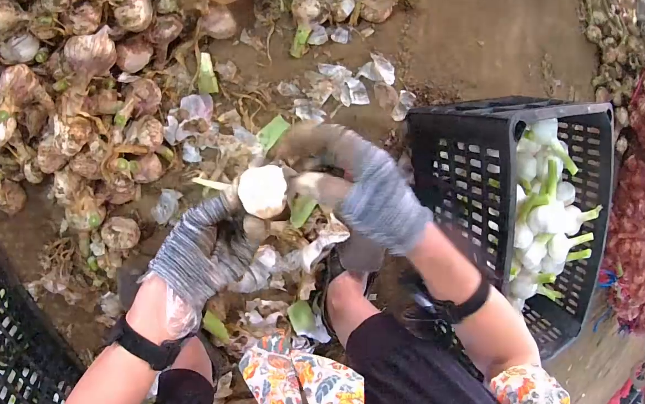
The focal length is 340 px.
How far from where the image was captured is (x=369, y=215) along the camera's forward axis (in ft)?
0.891

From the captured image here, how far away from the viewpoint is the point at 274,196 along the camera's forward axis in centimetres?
27.6

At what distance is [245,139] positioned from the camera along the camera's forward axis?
45.5cm

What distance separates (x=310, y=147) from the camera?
0.299 meters

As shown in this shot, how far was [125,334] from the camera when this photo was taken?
25.4 centimetres

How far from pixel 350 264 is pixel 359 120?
0.703ft

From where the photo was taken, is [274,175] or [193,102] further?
[193,102]

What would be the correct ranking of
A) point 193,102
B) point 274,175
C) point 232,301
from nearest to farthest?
1. point 274,175
2. point 193,102
3. point 232,301

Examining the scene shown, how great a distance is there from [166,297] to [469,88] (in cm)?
58.1

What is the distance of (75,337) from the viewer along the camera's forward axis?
0.447 meters

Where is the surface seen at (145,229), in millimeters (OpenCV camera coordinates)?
(-253, 40, 442)

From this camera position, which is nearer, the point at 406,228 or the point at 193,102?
the point at 406,228

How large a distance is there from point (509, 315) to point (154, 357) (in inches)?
14.03

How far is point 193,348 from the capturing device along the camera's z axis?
0.428m

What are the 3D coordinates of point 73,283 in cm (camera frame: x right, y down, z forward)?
(-38.8, 12.9, 42.2)

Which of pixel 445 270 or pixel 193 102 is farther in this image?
pixel 193 102

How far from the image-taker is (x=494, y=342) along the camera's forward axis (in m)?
0.317

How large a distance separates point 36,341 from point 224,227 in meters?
0.417

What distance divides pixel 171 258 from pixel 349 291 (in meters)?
0.278

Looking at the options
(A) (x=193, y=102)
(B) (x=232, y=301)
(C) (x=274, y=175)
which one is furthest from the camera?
(B) (x=232, y=301)

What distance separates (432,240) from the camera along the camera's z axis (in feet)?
0.940

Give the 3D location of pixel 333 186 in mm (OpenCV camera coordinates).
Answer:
(9, -13, 276)

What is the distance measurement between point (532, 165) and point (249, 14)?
0.484m
